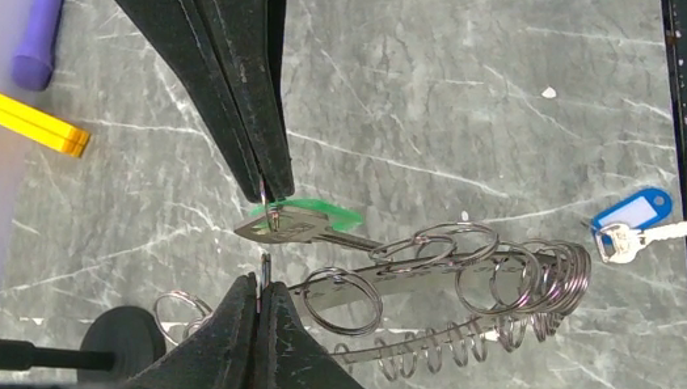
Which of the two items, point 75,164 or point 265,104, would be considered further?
point 75,164

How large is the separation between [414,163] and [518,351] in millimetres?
161

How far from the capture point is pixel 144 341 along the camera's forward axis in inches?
20.09

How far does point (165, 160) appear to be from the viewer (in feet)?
1.921

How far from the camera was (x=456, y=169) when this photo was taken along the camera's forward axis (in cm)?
44.2

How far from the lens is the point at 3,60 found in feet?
2.302

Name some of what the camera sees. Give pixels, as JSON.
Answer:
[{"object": "green key", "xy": [300, 219]}]

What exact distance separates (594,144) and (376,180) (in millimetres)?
159

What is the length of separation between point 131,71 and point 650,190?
0.546 m

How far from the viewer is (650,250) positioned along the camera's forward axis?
37.0 centimetres

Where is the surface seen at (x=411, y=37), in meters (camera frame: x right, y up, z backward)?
(0.055, 0.133, -0.495)

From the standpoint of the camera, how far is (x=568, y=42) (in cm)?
43.4

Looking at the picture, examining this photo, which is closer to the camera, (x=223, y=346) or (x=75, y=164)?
(x=223, y=346)

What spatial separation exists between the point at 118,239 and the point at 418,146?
1.099ft

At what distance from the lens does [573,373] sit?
36.6 cm

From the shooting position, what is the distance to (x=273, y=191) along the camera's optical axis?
0.143 meters

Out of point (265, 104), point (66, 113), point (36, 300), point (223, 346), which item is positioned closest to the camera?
point (223, 346)

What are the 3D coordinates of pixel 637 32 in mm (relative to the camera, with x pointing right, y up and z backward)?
(201, 111, -414)
